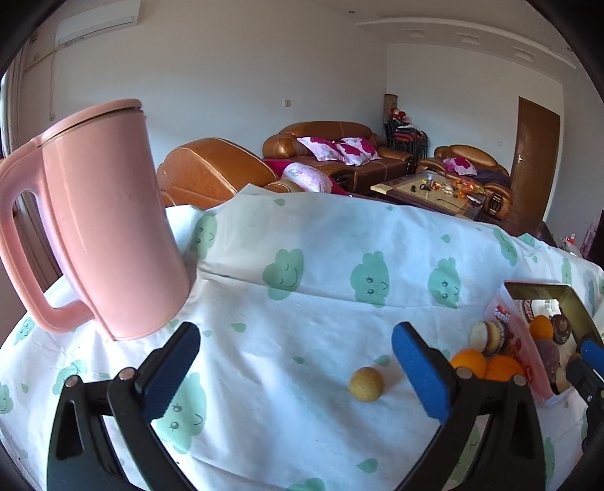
How far away from the viewer does point (425, 183) sit, in feet? Roughly is fine.
Answer: 6 ft
What's the 3D distance point (423, 311) to point (425, 183), in feet? Roughly is fine.
Answer: 6 ft
Depth of point (268, 132) from the viewer, in feet? Roughly is fine.
Answer: 8 ft
What's the distance to point (447, 104) from the camera position, in feet? Roughly is fine.
Answer: 9 ft
Not the pixel distance, the real one: how far is point (349, 198) from point (268, 132), in feet? Roughly is fine.
Answer: 8 ft
What is the distance between point (393, 254) and point (436, 194), measured point to point, in feet? Roughly is fine.
Answer: 5 ft
